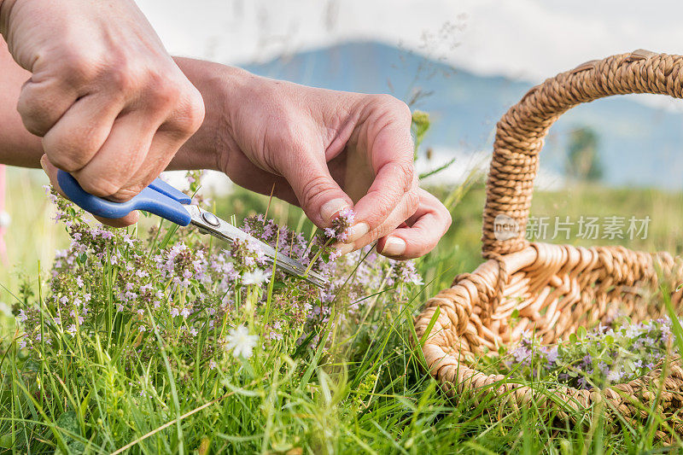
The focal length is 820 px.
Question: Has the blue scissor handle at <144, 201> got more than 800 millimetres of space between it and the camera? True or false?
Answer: false

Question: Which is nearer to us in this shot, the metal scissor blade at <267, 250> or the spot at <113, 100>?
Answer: spot at <113, 100>

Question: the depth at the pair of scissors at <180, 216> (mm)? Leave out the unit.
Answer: 385

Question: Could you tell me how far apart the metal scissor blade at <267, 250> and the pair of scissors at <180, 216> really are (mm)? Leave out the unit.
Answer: 45

